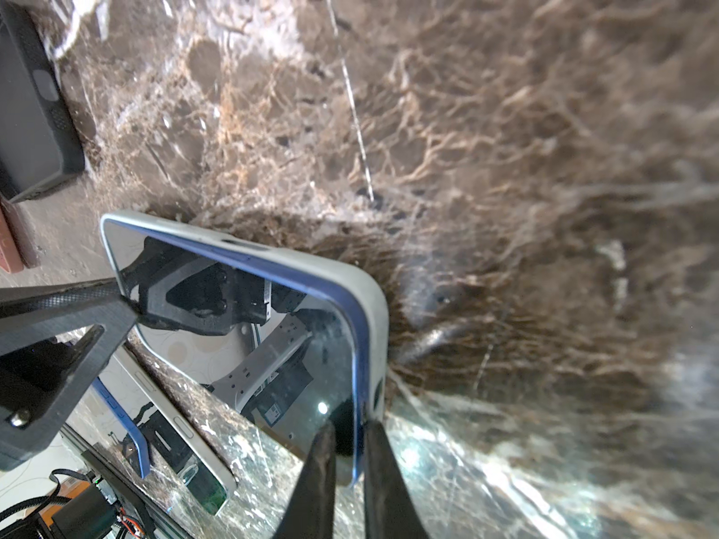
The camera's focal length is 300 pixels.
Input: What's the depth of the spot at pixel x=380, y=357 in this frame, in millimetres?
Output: 90 millimetres.
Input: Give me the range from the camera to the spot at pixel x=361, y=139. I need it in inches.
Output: 3.0 inches.
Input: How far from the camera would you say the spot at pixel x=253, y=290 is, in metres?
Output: 0.105 metres.
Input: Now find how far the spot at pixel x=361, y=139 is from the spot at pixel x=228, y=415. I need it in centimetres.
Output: 15.9 centimetres.
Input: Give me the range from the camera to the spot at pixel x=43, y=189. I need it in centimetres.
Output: 18.8 centimetres.
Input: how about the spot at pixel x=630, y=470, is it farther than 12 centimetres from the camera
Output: Nope.
